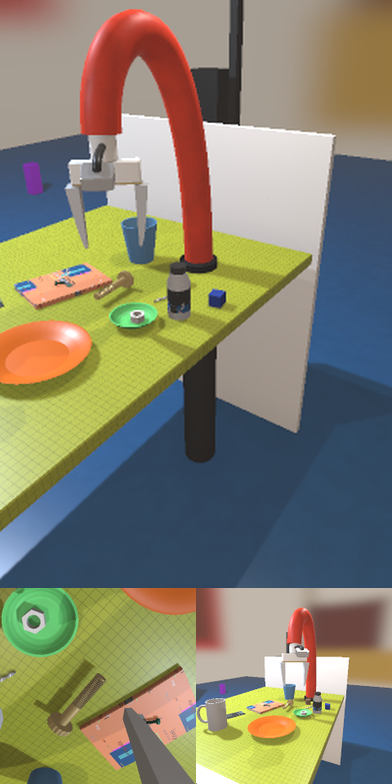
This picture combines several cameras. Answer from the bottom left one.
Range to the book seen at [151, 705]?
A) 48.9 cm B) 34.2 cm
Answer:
B) 34.2 cm
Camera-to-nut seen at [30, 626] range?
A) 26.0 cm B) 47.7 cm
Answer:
A) 26.0 cm
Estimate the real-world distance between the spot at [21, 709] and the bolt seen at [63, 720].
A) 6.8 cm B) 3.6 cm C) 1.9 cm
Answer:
A) 6.8 cm
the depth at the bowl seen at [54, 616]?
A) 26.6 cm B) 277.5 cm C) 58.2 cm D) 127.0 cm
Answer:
A) 26.6 cm
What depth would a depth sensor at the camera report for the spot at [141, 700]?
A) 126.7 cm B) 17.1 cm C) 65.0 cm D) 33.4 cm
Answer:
D) 33.4 cm
